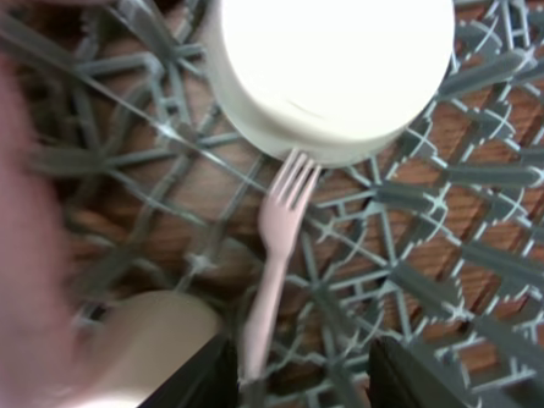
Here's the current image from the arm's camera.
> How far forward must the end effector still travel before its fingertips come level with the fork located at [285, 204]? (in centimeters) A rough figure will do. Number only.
9
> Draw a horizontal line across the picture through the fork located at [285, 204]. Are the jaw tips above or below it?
below
